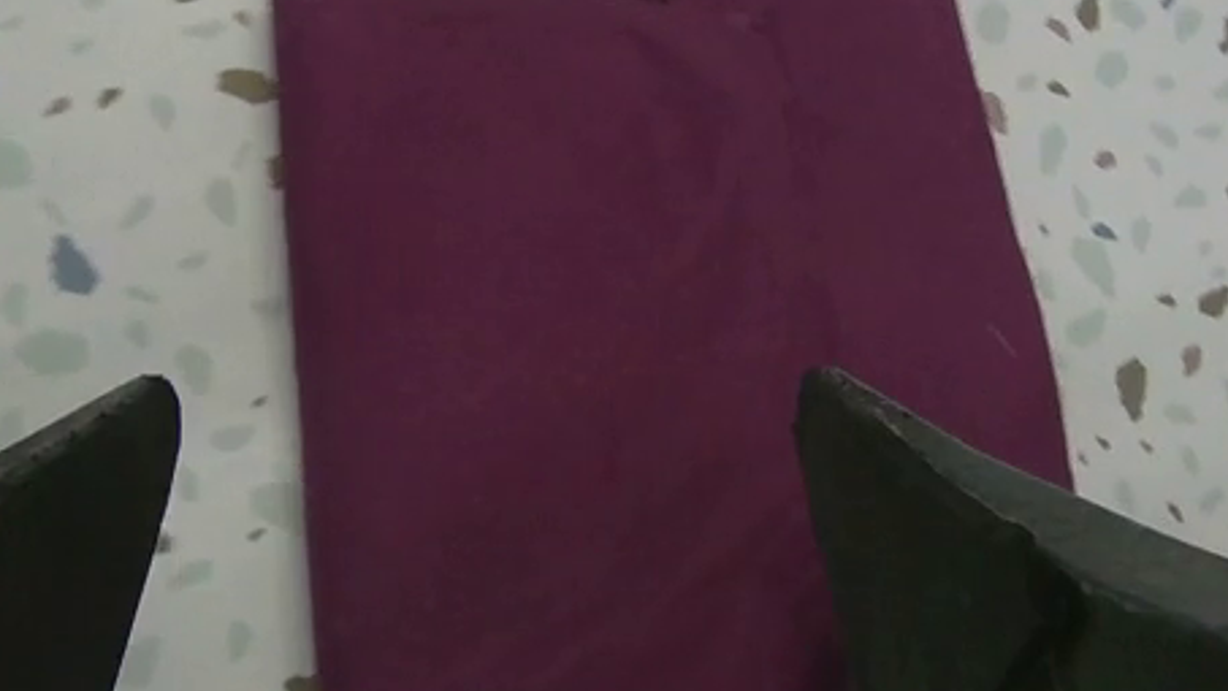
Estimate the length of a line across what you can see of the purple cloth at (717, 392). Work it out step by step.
True span ~ 28.1 cm
Endpoints: (305, 422), (1049, 369)
Span in pixels = sqrt((1049 - 305)**2 + (422 - 369)**2) = 746 px
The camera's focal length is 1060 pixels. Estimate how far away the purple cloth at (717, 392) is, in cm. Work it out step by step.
Depth = focal length * true span / span in pixels = 1060 * 28.1 / 746 = 39.9 cm
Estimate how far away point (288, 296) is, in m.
0.358
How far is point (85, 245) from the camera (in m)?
0.348
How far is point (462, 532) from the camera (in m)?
0.349
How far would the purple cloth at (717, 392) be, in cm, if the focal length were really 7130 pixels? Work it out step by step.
Depth = focal length * true span / span in pixels = 7130 * 28.1 / 746 = 268.6 cm
